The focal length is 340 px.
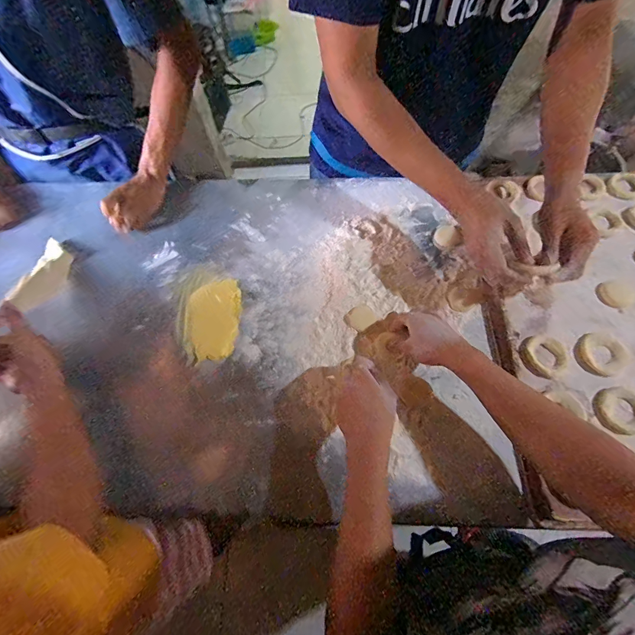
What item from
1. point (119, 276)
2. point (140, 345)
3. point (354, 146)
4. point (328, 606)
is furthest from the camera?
point (354, 146)

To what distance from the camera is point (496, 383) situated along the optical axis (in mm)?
450

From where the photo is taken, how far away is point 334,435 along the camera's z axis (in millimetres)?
520

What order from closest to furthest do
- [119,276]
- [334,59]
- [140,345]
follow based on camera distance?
1. [334,59]
2. [140,345]
3. [119,276]

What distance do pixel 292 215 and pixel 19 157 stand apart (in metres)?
0.61

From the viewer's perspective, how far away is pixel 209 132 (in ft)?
5.75

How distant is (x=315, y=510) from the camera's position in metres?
0.47

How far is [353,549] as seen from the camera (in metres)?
0.42

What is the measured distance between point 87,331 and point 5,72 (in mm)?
457

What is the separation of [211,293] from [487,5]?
0.61m

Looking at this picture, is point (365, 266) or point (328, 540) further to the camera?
point (365, 266)

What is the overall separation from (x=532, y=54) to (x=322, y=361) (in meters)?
0.62

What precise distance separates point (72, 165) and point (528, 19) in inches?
34.58

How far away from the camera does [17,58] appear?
0.57 meters

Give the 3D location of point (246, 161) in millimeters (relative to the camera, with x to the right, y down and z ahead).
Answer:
(-408, -892, 1975)

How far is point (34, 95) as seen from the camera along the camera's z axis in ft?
2.03

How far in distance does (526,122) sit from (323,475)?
71.4 cm

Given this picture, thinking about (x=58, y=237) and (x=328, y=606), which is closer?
(x=328, y=606)

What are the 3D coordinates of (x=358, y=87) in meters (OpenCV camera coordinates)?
(0.062, -0.355, 0.534)

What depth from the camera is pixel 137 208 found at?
688 millimetres

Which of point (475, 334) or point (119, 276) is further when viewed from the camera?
point (119, 276)

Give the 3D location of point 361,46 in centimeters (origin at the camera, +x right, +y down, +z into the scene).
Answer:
(6.4, -39.7, 50.6)

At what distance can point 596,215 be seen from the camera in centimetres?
64.6
